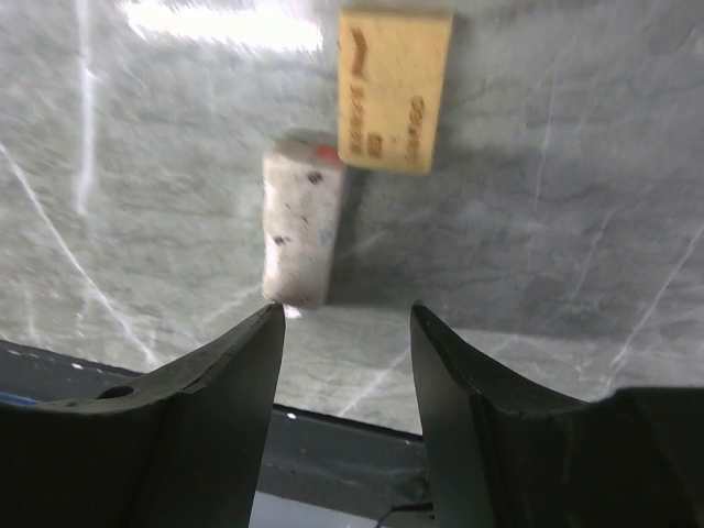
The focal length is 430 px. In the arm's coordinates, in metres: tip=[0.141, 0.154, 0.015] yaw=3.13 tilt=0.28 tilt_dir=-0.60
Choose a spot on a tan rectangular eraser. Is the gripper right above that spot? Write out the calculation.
Tan rectangular eraser: at (395, 90)
Going straight down, the gripper lands at: (349, 302)
Offset right in the image ≈ 0.015 m
Offset up in the image ≈ 0.080 m
Image right, in the arm's axes = (cos(yaw), sin(yaw)) = (cos(3.13), sin(3.13)) = (-1.000, 0.012)
Image up, in the arm's axes = (-sin(yaw), cos(yaw)) = (-0.012, -1.000)
Move = offset right · image right + offset up · image up = 0.015 · (-1.000, 0.012) + 0.080 · (-0.012, -1.000) = (-0.016, -0.080) m
Goal = tip + move = (0.141, 0.154) + (-0.016, -0.080) = (0.125, 0.074) m
Length of the move = √((-0.016)² + (-0.080)²) = 0.082 m
Lined up (within 0.02 m)? 0.082 ≥ 0.02, so no
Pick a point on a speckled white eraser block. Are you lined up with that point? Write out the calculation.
Speckled white eraser block: at (303, 218)
Going straight down, the gripper lands at: (349, 302)
Offset right in the image ≈ -0.009 m
Offset up in the image ≈ 0.044 m
Image right, in the arm's axes = (cos(yaw), sin(yaw)) = (cos(3.13), sin(3.13)) = (-1.000, 0.012)
Image up, in the arm's axes = (-sin(yaw), cos(yaw)) = (-0.012, -1.000)
Move = offset right · image right + offset up · image up = -0.009 · (-1.000, 0.012) + 0.044 · (-0.012, -1.000) = (0.008, -0.044) m
Goal = tip + move = (0.141, 0.154) + (0.008, -0.044) = (0.149, 0.110) m
Length of the move = √(0.008² + (-0.044)²) = 0.045 m
Lined up (within 0.02 m)? 0.045 ≥ 0.02, so no
